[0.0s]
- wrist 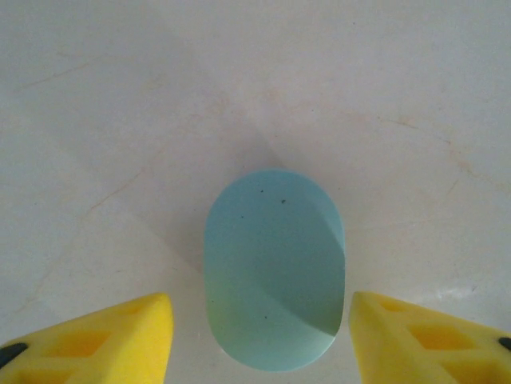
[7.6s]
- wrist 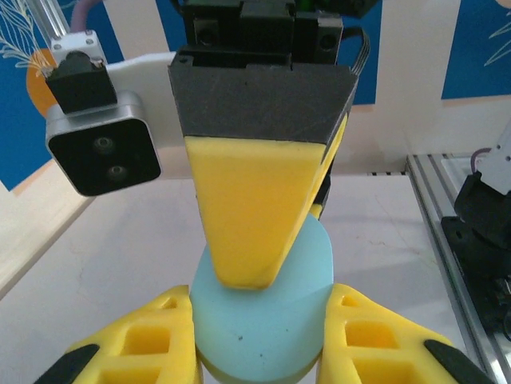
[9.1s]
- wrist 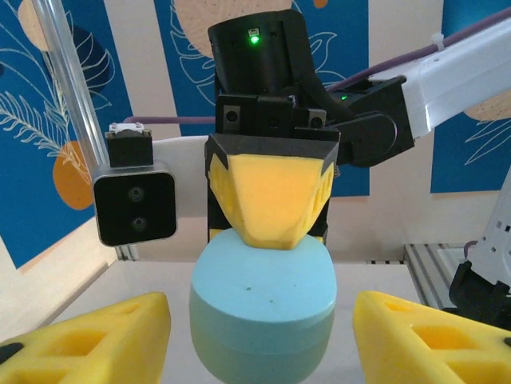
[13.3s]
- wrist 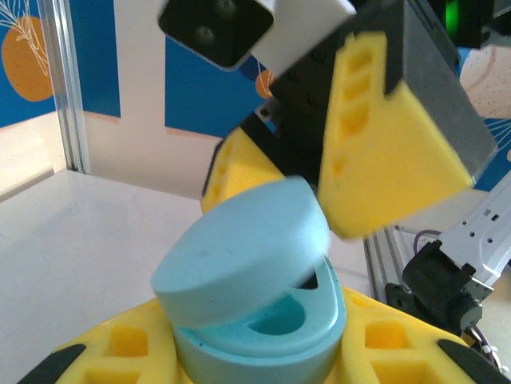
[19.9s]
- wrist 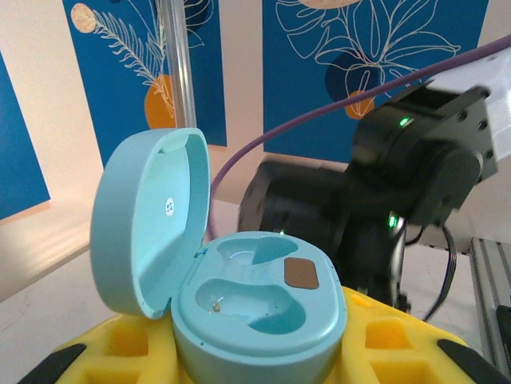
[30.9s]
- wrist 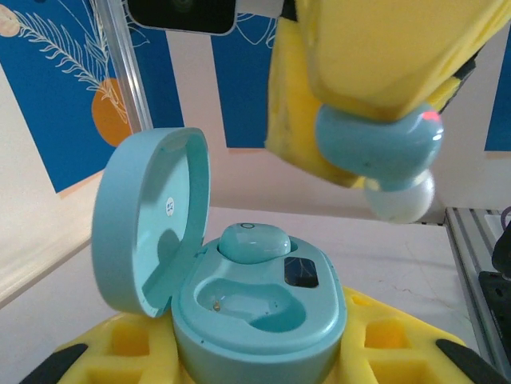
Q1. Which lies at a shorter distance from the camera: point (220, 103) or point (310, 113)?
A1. Point (310, 113).

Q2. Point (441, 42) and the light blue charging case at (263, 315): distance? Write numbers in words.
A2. Six centimetres.

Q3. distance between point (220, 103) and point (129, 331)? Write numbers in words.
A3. Seventy-one centimetres.

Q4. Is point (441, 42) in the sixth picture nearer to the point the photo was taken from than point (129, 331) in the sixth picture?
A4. Yep.

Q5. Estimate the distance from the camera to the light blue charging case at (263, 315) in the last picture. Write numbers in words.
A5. Seven centimetres.

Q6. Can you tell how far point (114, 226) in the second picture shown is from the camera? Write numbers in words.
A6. Sixty-five centimetres.

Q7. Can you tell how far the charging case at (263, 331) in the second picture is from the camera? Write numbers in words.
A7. Eight centimetres.

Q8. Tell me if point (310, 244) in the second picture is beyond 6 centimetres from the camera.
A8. Yep.

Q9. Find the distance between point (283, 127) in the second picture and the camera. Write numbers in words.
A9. Eight centimetres.

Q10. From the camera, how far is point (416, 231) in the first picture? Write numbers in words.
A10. Eleven centimetres.

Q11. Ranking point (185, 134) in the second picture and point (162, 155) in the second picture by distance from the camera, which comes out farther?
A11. Point (162, 155) in the second picture.

